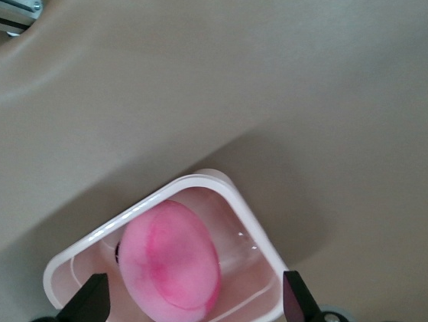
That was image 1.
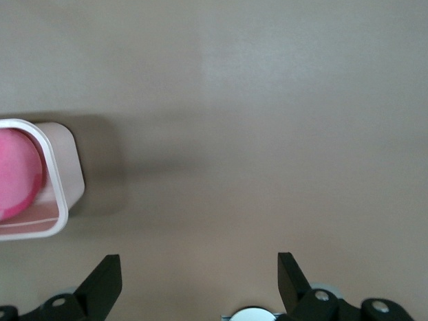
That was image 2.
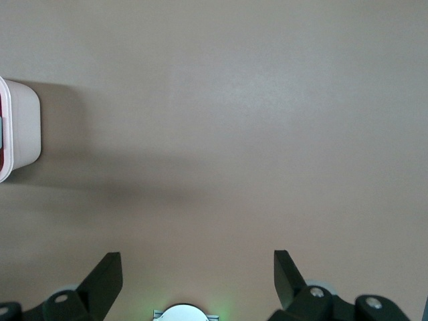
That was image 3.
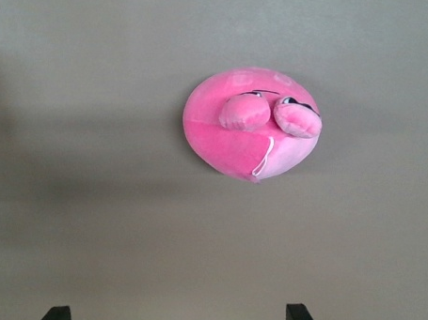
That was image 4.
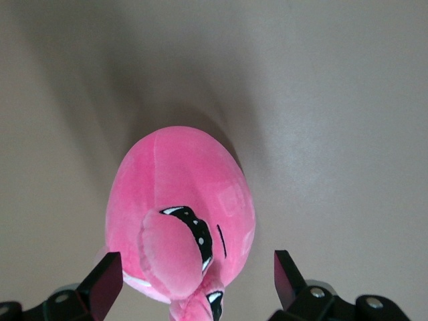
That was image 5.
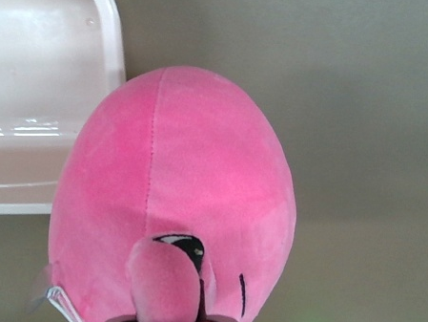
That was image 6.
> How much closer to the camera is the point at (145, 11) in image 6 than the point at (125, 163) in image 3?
0.236 m.
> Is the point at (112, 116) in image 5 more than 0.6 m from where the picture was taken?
No.
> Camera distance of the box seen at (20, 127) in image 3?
About 0.542 m.
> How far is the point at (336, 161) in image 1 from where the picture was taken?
About 0.483 m.
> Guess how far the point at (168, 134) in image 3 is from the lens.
About 0.652 m.
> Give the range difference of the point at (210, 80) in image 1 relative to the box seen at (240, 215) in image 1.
About 0.111 m.
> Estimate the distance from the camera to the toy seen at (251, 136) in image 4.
About 0.441 m.
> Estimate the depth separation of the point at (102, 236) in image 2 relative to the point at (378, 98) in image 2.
About 0.110 m.
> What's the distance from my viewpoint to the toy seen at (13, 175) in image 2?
About 0.529 m.
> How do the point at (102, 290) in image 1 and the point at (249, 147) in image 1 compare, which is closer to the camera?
The point at (102, 290) in image 1.
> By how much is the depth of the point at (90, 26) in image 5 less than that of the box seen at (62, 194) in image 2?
0.198 m.
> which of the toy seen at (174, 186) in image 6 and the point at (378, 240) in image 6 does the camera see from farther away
The point at (378, 240) in image 6.
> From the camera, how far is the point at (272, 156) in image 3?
About 0.662 m.
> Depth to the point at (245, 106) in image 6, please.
About 0.216 m.
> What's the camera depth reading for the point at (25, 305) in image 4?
About 0.675 m.
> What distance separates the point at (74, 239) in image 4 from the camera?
About 0.639 m.
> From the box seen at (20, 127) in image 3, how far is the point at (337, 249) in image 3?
About 0.828 m.
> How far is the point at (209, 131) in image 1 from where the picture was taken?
About 0.493 m.
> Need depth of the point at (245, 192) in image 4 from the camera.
About 0.614 m.
